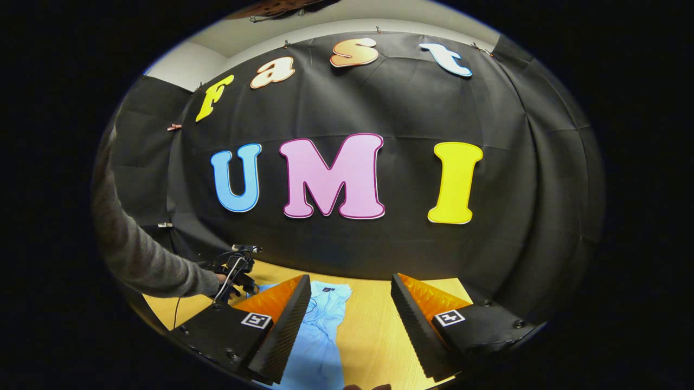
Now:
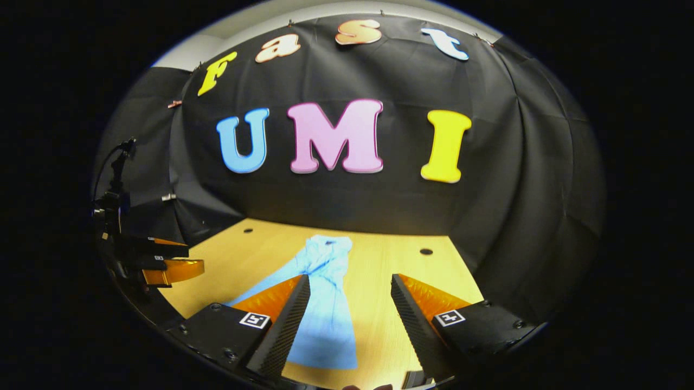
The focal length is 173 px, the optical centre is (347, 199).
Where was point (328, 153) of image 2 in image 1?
[323, 197]
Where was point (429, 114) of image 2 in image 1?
[436, 147]
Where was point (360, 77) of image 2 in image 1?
[357, 106]
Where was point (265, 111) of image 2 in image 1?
[258, 147]
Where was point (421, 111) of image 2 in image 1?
[425, 144]
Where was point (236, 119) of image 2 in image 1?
[229, 153]
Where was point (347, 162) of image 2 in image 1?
[345, 207]
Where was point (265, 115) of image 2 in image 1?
[258, 151]
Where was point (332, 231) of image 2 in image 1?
[330, 276]
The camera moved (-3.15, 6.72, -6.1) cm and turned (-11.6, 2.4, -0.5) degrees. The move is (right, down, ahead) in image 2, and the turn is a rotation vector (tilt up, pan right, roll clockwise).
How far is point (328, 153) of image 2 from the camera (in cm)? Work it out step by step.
Match in image 1: (323, 197)
Lens distortion: too large to triangulate
Depth ≈ 62.5 cm
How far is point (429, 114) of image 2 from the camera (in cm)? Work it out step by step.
Match in image 1: (436, 147)
Lens distortion: too large to triangulate
Depth ≈ 49.9 cm
